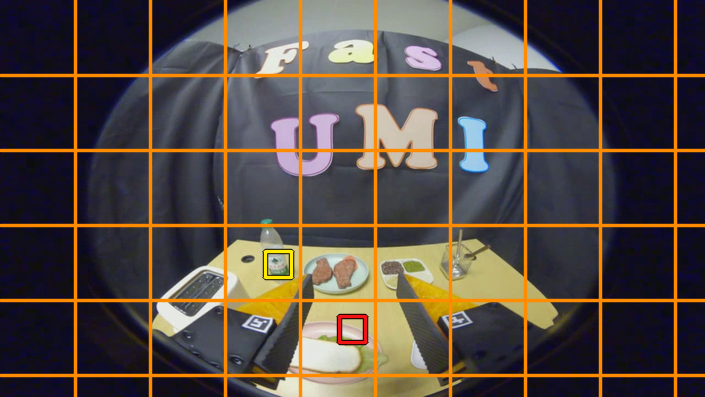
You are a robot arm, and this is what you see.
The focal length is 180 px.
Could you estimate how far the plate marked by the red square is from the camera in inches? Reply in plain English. Roughly 11.4 in from the viewpoint.
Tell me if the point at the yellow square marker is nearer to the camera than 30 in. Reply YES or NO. YES
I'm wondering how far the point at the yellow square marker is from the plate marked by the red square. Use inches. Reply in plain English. 11.3 in
